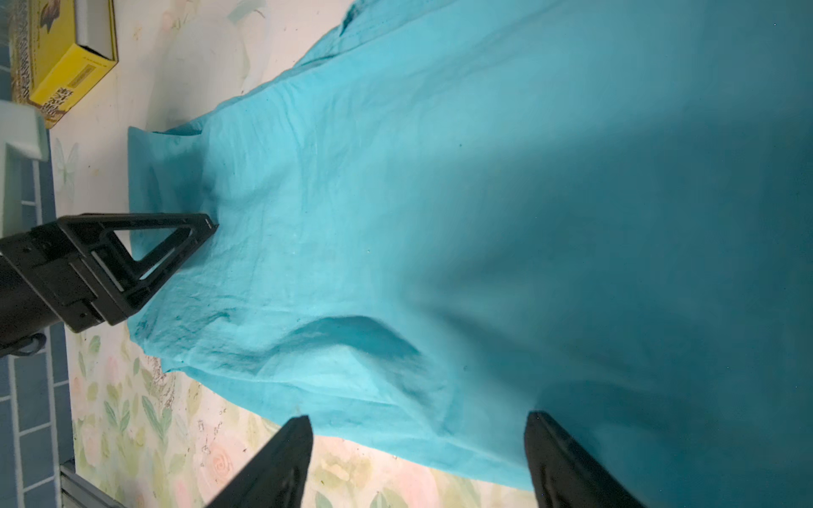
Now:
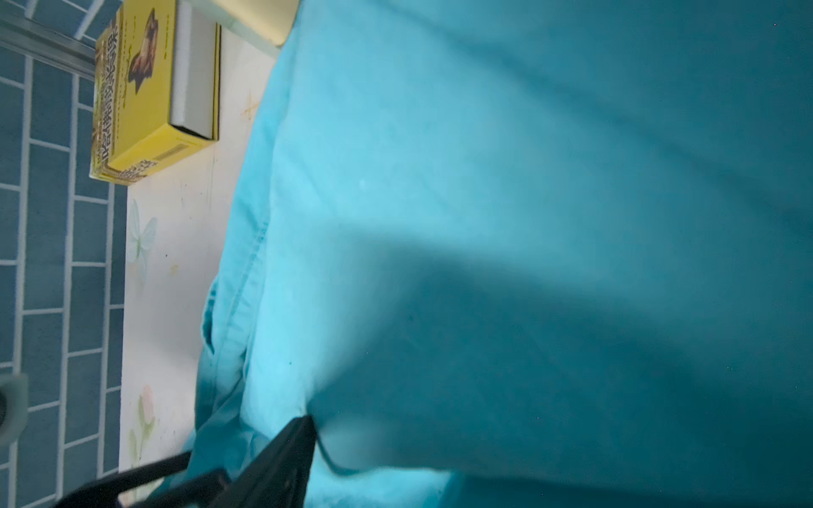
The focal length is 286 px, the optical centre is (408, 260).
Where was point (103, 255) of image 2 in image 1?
[32, 196]
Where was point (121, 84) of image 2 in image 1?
[34, 32]
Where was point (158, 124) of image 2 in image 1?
[68, 46]
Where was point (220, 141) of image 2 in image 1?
[119, 62]
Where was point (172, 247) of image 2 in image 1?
[93, 157]
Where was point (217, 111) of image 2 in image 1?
[114, 40]
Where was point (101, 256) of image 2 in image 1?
[31, 197]
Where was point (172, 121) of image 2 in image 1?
[78, 41]
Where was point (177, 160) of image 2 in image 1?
[89, 88]
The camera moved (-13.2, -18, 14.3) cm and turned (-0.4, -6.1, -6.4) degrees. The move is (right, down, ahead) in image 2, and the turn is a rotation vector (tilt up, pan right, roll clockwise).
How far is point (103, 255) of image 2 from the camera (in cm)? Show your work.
Same point in image 1: (32, 196)
Lens distortion: small
Corrected for the turn = (32, 196) rotated by (0.4, 6.1, 6.4) degrees = (113, 166)
Parallax in y = 166 - 255 = -89 px
Pixels from centre = 166 - 260 = -94 px
Depth = (focal length · move down - pixels from centre · move ahead) / parallax = (286 · (-18) - (-94) · 14.3) / (-89) = (-5148 - (-1344.2)) / (-89) = -3803.8 / (-89) = 42.7 cm
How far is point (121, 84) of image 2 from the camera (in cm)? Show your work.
Same point in image 1: (34, 32)
Lens distortion: small, but non-square pixels can throw off triangulation
Depth by eye ≈ 31.3 cm
